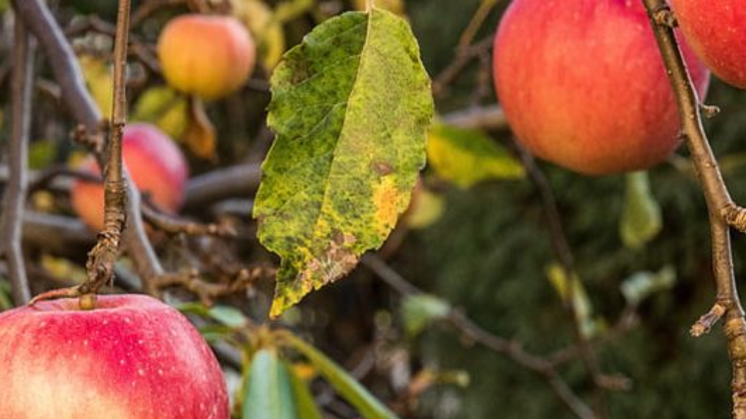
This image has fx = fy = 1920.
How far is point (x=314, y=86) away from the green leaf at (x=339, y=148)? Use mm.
19 mm
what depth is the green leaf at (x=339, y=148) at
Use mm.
479 mm
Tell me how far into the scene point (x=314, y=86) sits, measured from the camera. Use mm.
486 mm
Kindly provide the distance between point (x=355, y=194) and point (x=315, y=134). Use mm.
20 mm
